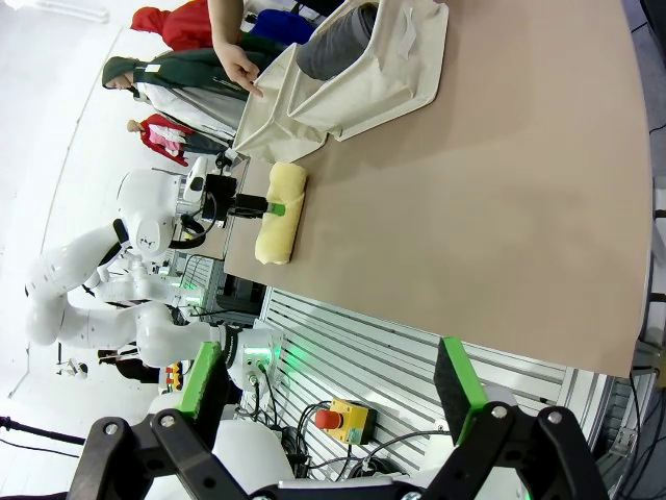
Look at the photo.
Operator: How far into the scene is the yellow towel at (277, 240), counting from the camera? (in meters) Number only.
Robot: 0.778
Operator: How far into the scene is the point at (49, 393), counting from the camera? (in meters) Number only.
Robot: 3.476
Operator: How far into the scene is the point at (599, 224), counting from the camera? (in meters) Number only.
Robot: 0.280
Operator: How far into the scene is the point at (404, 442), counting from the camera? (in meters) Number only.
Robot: 0.586
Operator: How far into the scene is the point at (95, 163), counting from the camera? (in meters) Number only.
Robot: 3.920
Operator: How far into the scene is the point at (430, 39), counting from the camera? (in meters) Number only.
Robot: 0.522
